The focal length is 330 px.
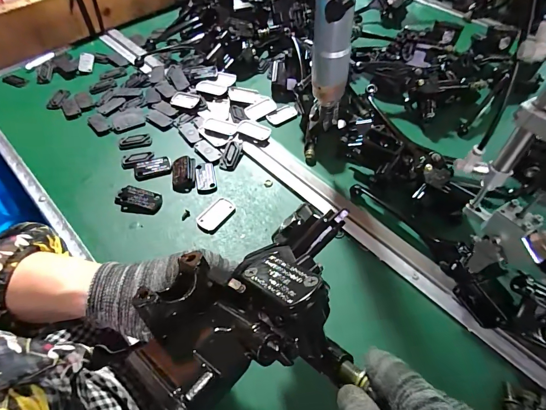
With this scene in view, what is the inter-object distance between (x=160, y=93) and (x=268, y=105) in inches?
7.40

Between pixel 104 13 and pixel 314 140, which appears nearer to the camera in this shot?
pixel 314 140

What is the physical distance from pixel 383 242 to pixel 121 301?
0.304m

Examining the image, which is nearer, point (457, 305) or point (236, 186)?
point (457, 305)

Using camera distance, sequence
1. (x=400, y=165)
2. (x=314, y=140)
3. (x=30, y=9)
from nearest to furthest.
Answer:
1. (x=400, y=165)
2. (x=314, y=140)
3. (x=30, y=9)

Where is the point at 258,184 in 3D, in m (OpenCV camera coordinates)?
(-0.021, -0.029, 0.472)

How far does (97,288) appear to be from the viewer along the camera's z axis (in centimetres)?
23.9

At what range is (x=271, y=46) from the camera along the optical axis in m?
0.652

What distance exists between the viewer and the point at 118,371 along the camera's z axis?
38.0cm

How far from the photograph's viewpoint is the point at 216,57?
2.000 ft

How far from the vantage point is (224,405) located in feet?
1.018

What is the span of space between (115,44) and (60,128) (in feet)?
0.671

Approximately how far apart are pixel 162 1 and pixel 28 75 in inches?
12.15

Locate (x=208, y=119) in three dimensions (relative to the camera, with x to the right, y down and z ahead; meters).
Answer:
(-0.102, -0.136, 0.535)

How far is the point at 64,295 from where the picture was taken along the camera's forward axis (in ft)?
0.795

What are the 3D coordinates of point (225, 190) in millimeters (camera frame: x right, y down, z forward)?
(-66, -20, 465)

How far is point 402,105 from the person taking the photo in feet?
1.890

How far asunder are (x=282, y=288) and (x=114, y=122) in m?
0.471

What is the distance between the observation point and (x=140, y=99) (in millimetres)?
573

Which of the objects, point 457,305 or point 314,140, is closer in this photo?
point 457,305

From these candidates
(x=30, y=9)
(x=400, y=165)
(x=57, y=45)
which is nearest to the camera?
(x=400, y=165)

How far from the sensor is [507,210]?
25.2cm

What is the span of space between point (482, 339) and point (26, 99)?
0.835 m
